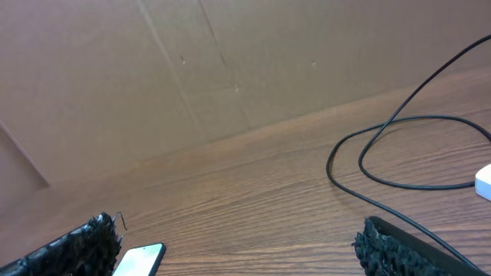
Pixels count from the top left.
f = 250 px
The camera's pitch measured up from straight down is 66°.
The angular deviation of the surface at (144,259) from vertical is 88°.
